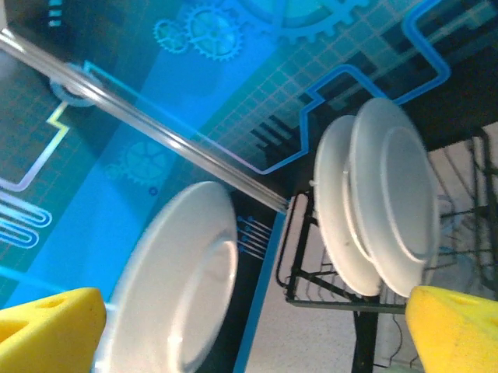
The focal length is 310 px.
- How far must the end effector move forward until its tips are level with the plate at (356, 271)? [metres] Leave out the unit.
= 0.161
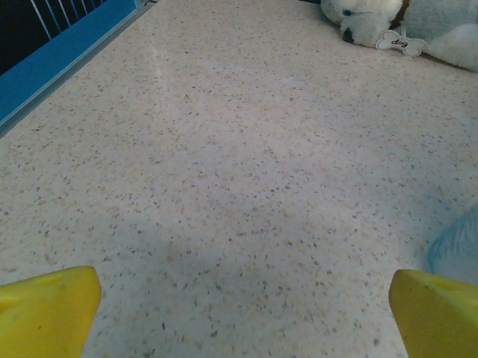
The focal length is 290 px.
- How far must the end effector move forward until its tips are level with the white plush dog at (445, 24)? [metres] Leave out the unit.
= 0.292
